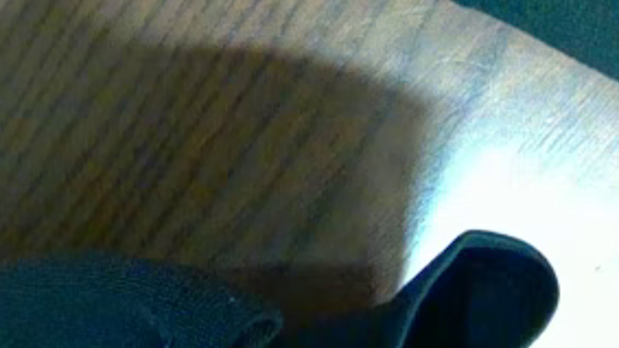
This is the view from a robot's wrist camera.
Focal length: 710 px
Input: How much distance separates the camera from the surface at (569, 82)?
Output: approximately 17.5 centimeters
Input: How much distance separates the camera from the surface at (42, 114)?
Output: approximately 16.7 centimeters
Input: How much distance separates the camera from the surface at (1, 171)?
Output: approximately 17.0 centimeters
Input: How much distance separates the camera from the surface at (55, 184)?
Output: approximately 17.2 centimeters
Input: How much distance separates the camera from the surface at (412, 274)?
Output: approximately 18.4 centimeters
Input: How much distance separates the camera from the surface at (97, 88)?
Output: approximately 16.7 centimeters
